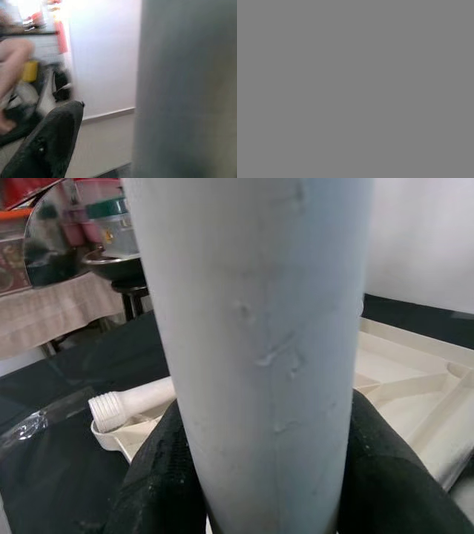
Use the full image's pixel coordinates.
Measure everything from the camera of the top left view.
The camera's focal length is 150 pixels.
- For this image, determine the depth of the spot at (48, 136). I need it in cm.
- 6.4 cm
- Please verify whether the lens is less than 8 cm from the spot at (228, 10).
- no
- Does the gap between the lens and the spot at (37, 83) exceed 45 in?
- no
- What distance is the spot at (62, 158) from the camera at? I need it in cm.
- 6.9 cm
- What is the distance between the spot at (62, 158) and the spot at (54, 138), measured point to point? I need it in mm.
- 11 mm
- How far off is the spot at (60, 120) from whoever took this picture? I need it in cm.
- 7.2 cm
